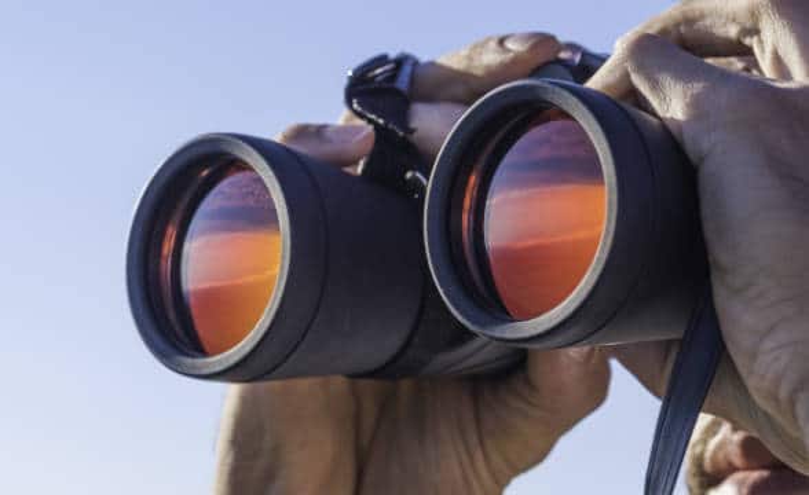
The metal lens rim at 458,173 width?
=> 0.059 m.
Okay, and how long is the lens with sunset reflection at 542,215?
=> 0.048 m.
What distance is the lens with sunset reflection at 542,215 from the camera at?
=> 0.514 m.
